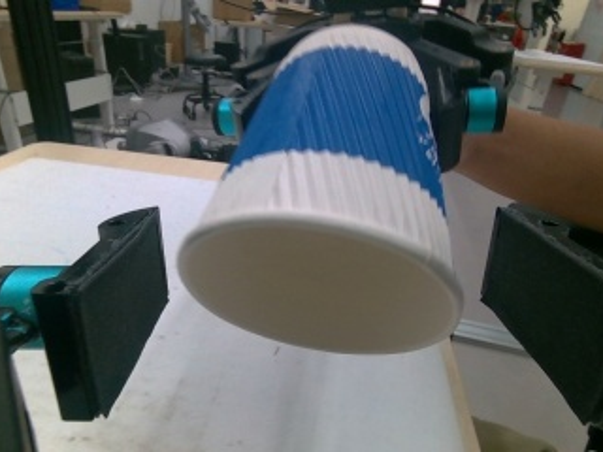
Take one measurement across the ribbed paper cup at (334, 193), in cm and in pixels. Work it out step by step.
True span ≈ 5.7 cm
Endpoints: (205, 215), (439, 177)
Span in the image = √((439 - 205)² + (215 - 177)²) = 237 px
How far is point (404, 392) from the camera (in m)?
0.25
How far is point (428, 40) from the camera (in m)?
0.19
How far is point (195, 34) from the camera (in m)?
3.62
